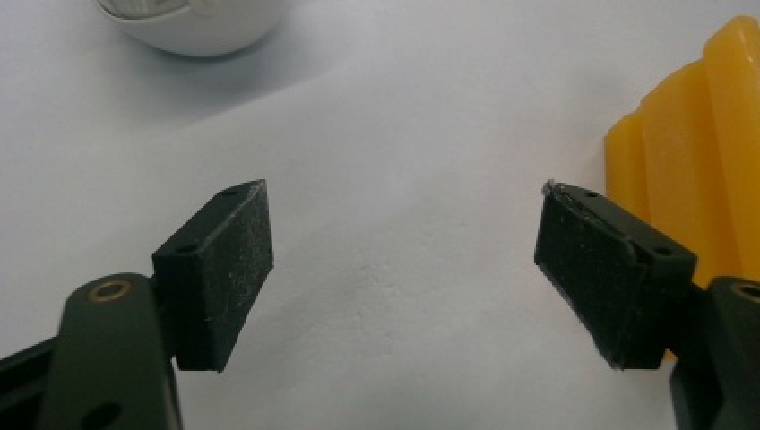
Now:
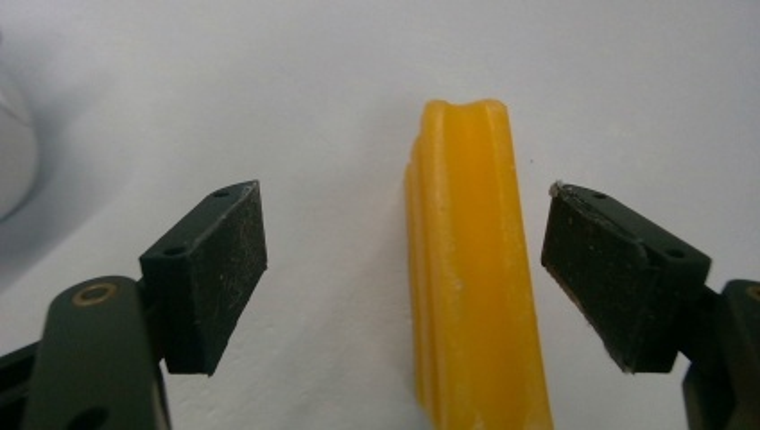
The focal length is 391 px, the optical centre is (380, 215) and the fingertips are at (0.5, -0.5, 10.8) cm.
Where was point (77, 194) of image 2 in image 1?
[291, 60]
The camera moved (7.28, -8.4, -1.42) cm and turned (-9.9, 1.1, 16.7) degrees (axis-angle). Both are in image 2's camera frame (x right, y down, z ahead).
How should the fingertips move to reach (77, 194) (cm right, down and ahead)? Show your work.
In image 1: (291, 60)
Lens distortion: small
With the camera's turn undone = (291, 60) rotated by (9.9, -1.1, -16.7) degrees = (221, 13)
Parallax in y = 13 - 194 = -181 px
Pixels from centre = 13 - 215 = -202 px
Depth = (focal length * move down - pixels from centre * move ahead) / parallax = (391 * (-8.4) - (-202) * (-1.42)) / (-181) = (-3284.4 - 286.84) / (-181) = -3571.24 / (-181) = 19.7 cm
Right of the camera = (x - centre x) * depth / focal length = (77 - 380) * 19.7 / 391 = -15.3 cm
Down from the camera = (y - centre y) * depth / focal length = (194 - 215) * 19.7 / 391 = -1.1 cm
From the fingertips = (right, down, depth) - fingertips = (-15.3, -1.1, 19.7) - (0.5, -0.5, 10.8) = (-15.8, -0.6, 8.9) cm
Between the fingers? no
